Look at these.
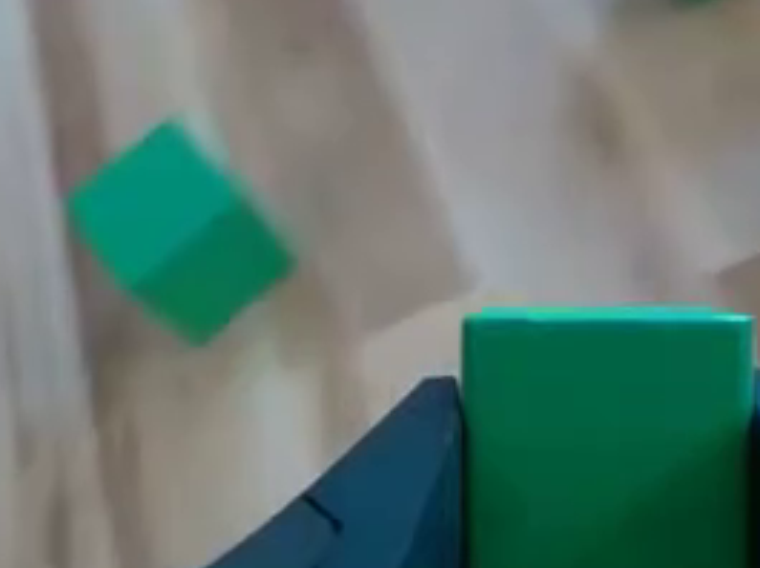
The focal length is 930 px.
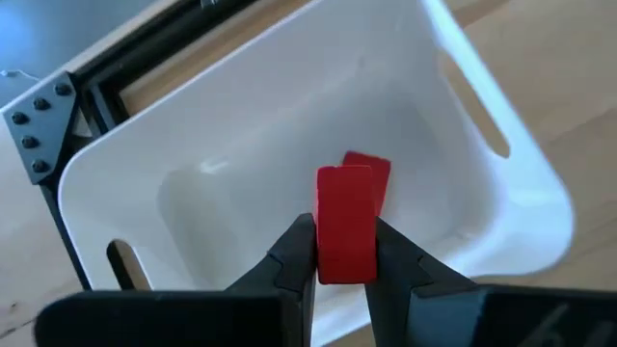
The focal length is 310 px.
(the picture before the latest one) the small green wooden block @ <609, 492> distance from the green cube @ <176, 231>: 122mm.
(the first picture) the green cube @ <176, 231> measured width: 41mm.
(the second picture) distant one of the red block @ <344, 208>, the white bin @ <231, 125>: The white bin.
